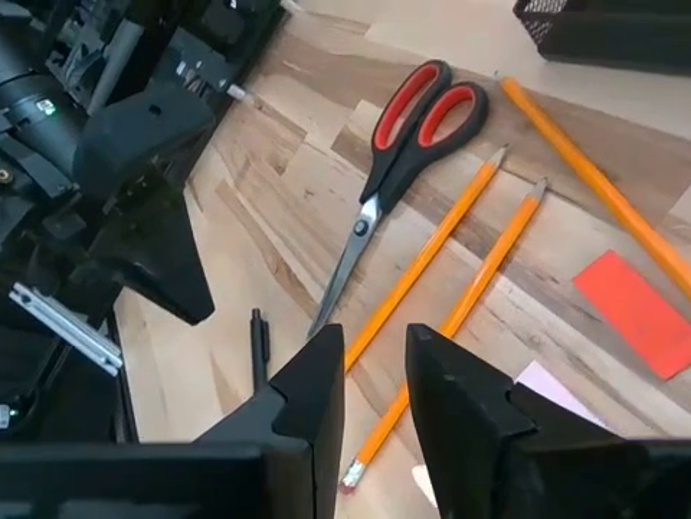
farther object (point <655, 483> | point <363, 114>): point <363, 114>
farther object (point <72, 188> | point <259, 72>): point <259, 72>
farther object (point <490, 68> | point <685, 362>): point <490, 68>
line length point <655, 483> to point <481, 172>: 9 inches
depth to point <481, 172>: 10 inches
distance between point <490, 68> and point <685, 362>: 7 inches
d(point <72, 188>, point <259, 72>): 13 inches
